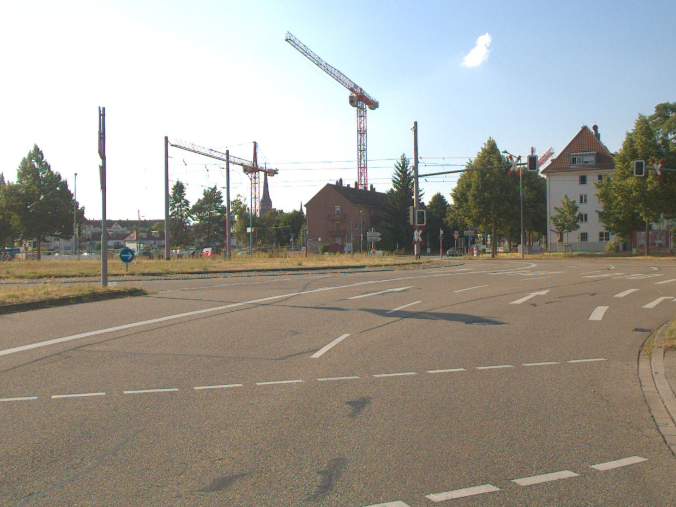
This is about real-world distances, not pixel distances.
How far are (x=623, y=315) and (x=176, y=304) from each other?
1024 cm

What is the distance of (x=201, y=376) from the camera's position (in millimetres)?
8589

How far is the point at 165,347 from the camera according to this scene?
36.5 feet

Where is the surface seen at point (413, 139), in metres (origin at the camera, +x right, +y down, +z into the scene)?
(4.95, -7.07, 48.38)

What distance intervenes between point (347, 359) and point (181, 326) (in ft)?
16.6

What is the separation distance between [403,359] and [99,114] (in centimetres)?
1338

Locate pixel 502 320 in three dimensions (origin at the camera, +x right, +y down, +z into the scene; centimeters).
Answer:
(323, 125, 1465)

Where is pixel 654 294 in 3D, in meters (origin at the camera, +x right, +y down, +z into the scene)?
(8.60, 1.06, 20.16)

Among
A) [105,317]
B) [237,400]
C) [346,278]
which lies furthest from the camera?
[346,278]

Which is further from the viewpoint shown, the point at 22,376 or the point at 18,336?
the point at 18,336

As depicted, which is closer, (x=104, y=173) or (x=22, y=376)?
(x=22, y=376)

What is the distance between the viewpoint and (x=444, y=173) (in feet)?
158

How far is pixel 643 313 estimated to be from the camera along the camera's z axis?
613 inches

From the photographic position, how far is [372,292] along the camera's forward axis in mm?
21601

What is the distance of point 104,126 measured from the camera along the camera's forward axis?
21385 millimetres

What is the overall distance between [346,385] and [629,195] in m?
61.1

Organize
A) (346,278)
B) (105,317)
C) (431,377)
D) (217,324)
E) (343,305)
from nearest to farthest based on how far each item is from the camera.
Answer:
(431,377), (217,324), (105,317), (343,305), (346,278)

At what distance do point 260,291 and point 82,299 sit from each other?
18.4 ft

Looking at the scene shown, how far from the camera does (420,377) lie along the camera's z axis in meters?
8.54

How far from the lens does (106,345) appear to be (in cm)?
1117

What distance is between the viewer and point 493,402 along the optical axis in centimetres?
725

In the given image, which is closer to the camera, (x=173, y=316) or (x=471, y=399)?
(x=471, y=399)

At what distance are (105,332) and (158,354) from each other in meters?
3.03
